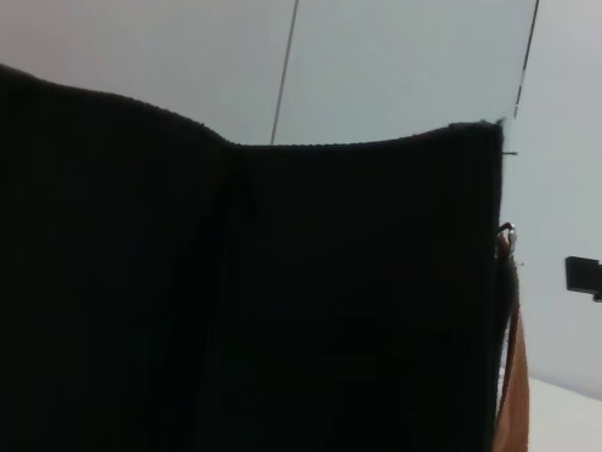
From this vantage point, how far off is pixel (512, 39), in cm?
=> 88.7 centimeters or so.
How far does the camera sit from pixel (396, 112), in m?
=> Roughly 0.766 meters from the viewpoint.
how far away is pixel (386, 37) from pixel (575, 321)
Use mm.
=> Approximately 396 millimeters.
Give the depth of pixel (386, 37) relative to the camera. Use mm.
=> About 734 millimeters.
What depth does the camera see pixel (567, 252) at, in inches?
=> Approximately 34.2 inches.
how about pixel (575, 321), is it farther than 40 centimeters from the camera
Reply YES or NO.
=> YES
